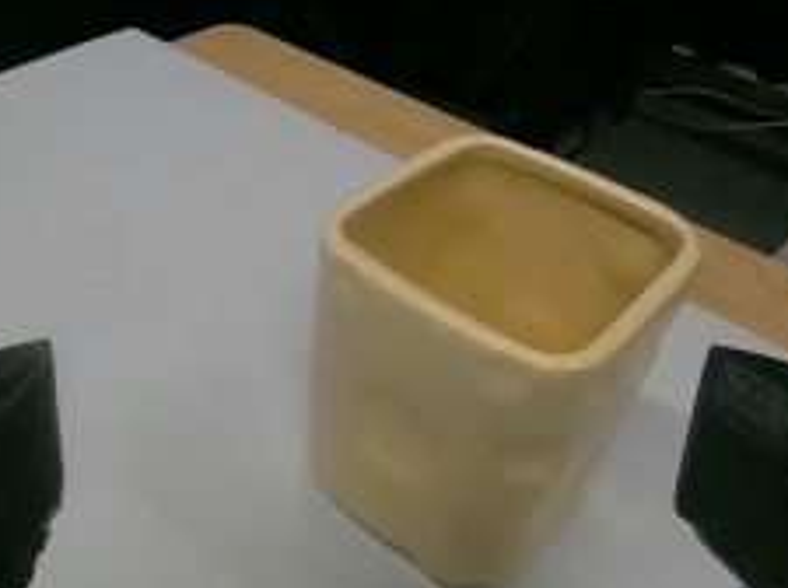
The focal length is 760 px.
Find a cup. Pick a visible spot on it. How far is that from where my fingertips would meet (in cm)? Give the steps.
Where the fingertips would meet: at (353, 393), depth ~ 11.2 cm
Cup: at (488, 351), depth ~ 17.2 cm
Ahead = object depth - fingertip depth = 17.2 - 11.2 = 6.0 cm
Right of the fingertips ~ 3.5 cm
Down from the fingertips ~ -0.6 cm
Distance = sqrt(ahead**2 + right**2 + down**2) = sqrt(6.0**2 + 3.5**2 + (-0.6)**2) = 7.0 cm
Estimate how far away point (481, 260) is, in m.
0.260
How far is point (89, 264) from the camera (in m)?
0.360
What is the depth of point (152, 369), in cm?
31.3
